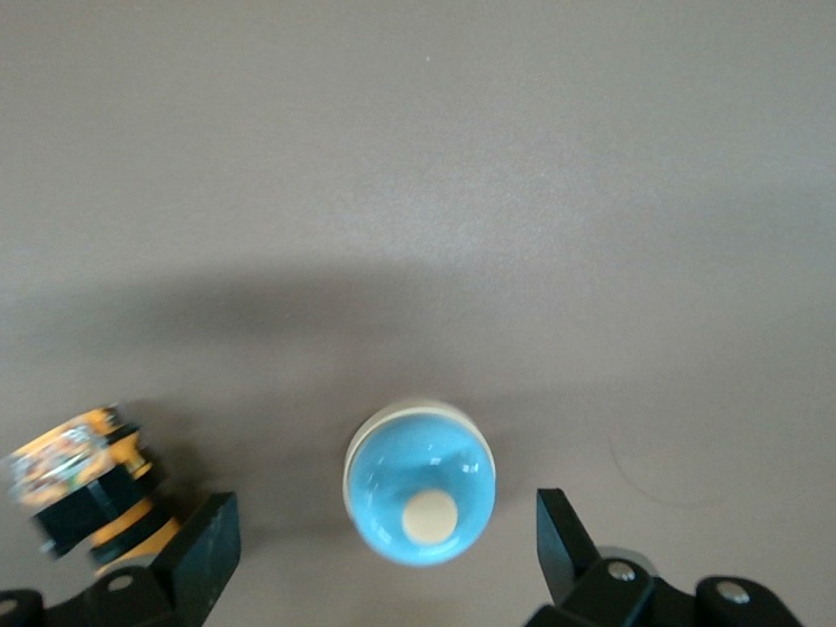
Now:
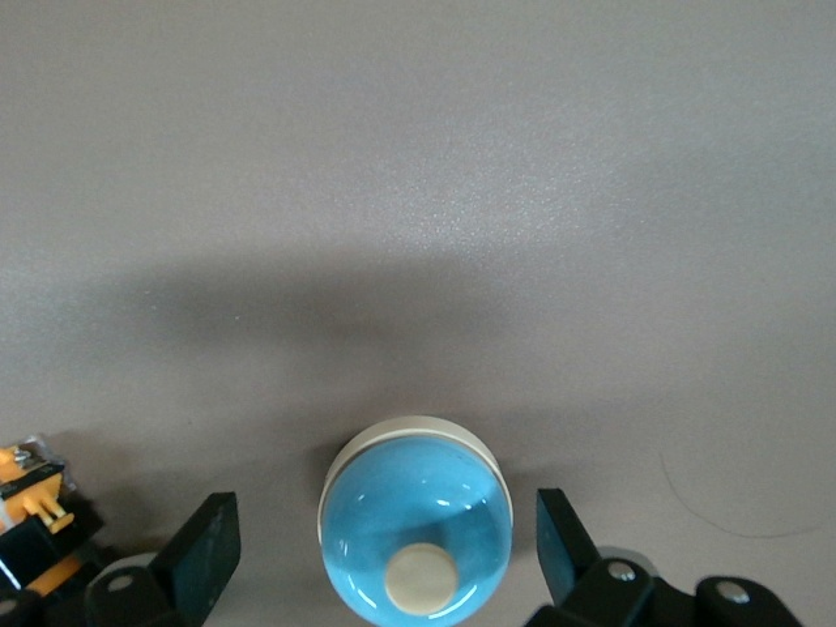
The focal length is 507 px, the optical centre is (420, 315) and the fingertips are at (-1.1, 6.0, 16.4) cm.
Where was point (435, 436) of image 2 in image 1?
[437, 415]
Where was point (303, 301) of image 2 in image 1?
[339, 304]
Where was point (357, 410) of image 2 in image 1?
[375, 394]
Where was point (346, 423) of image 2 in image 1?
[366, 404]
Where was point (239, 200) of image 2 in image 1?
[295, 223]
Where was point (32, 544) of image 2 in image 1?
[120, 485]
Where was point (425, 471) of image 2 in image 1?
[432, 439]
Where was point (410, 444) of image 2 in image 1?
[420, 420]
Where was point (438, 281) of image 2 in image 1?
[446, 295]
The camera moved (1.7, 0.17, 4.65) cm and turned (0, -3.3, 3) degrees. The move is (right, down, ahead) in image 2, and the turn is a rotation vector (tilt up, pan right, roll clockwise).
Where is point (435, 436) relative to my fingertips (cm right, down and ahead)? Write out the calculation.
Match in image 1: (437, 415)
Lens distortion: small
With the camera's turn undone = (437, 415) rotated by (0, 3.3, -3) degrees = (472, 414)
Shift in x = 472 - 435 = 37 px
Pixels from centre = 472 - 420 = 52 px
Depth = (focal length * move right - pixels from centre * move ahead) / shift = (507 * 1.7 - 52 * 4.65) / 37 = (861.9 - 241.8) / 37 = 620.1 / 37 = 16.8 cm
Right of the camera = (x - centre x) * depth / focal length = (435 - 420) * 16.8 / 507 = 0.5 cm
Down from the camera = (y - centre y) * depth / focal length = (436 - 315) * 16.8 / 507 = 4.0 cm
From the fingertips = (right, down, depth) - fingertips = (0.5, 4.0, 16.8) - (-1.1, 6.0, 16.4) = (1.6, -2.0, 0.4) cm
Between the fingers? no
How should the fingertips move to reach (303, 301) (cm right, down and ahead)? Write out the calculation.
Match in image 1: (339, 304)
Lens distortion: small
With the camera's turn undone = (339, 304) rotated by (0, 3.3, -3) degrees = (368, 308)
Shift in x = 368 - 303 = 65 px
Pixels from centre = 368 - 420 = -52 px
Depth = (focal length * move right - pixels from centre * move ahead) / shift = (507 * 1.7 - (-52) * 4.65) / 65 = (861.9 - (-241.8)) / 65 = 1103.7 / 65 = 17.0 cm
Right of the camera = (x - centre x) * depth / focal length = (303 - 420) * 17.0 / 507 = -3.9 cm
Down from the camera = (y - centre y) * depth / focal length = (301 - 315) * 17.0 / 507 = -0.5 cm
From the fingertips = (right, down, depth) - fingertips = (-3.9, -0.5, 17.0) - (-1.1, 6.0, 16.4) = (-2.8, -6.5, 0.6) cm
Between the fingers? no
